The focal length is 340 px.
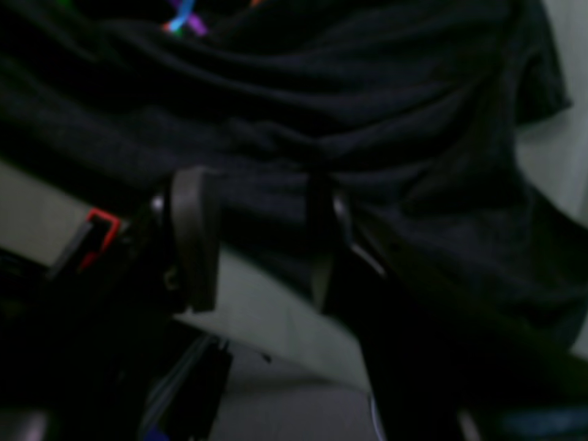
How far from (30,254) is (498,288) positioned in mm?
257

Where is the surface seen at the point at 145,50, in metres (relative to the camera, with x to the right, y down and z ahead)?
(-0.082, -0.094, 0.178)

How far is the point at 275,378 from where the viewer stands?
2.850ft

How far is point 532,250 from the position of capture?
0.193 metres

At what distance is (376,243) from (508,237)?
149 mm

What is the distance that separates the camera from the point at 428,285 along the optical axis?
0.067 metres

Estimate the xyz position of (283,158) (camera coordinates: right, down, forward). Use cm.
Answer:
(-0.7, -3.4, 18.8)

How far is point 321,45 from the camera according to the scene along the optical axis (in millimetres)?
196

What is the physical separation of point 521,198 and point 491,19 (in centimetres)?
10.4

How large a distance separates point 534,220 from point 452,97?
8.0 centimetres

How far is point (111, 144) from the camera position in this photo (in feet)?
0.593

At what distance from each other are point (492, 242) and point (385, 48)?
0.404 ft

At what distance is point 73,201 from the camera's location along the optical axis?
0.181 metres

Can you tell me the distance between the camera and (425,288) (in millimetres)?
66

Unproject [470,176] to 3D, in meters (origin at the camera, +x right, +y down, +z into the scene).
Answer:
(0.092, -0.023, 0.186)

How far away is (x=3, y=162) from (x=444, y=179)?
9.86 inches

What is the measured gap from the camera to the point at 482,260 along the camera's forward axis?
0.187m

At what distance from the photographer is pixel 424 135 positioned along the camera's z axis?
0.191 m
